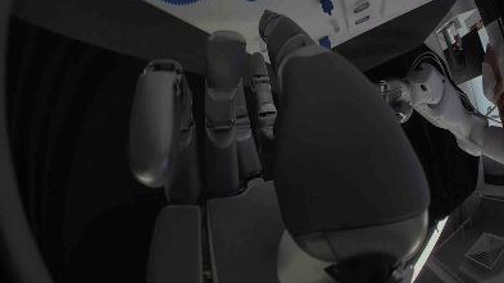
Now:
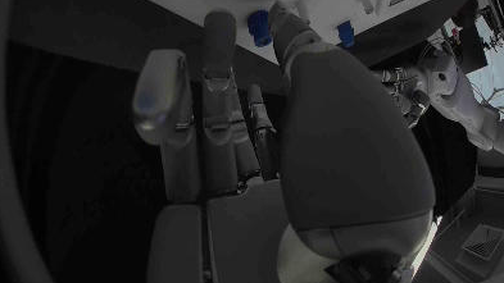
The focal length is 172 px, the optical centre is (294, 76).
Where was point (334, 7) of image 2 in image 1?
[311, 28]
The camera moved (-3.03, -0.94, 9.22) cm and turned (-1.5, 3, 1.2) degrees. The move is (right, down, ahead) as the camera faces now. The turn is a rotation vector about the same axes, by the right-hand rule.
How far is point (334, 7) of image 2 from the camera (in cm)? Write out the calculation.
In image 1: (311, 28)
Lens distortion: too large to triangulate
Depth ≈ 17.6 cm
